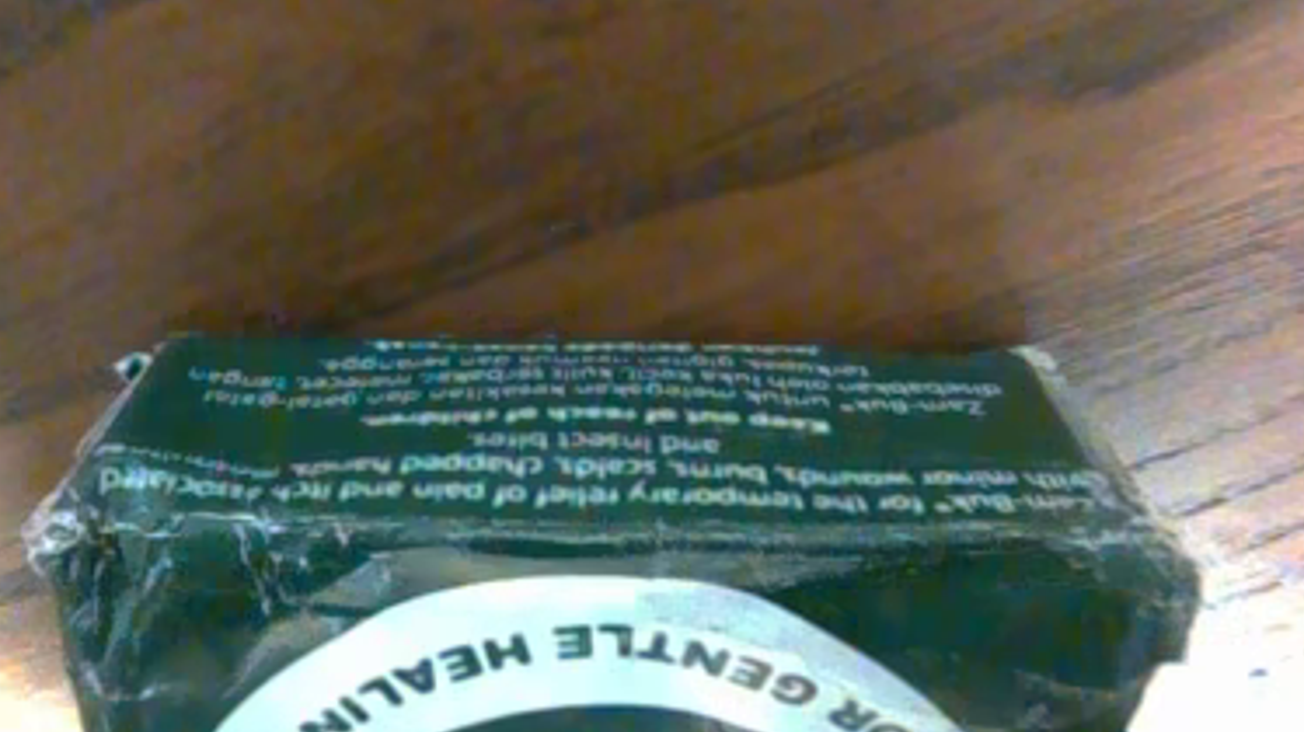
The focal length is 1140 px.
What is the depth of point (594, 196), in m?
0.077
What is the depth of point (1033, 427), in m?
0.071
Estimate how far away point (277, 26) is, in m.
0.072
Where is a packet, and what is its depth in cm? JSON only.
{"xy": [622, 646], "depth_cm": 6.2}
